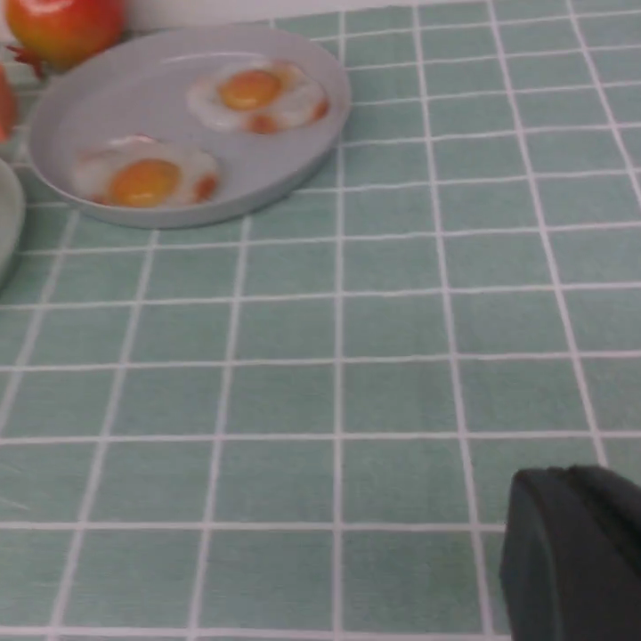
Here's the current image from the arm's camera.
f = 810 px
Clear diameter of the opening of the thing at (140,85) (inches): 7.1 inches
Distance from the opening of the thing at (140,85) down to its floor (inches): 0.6 inches
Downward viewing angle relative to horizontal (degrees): 46 degrees
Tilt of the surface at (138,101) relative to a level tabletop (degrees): 2 degrees
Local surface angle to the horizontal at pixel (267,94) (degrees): 3 degrees
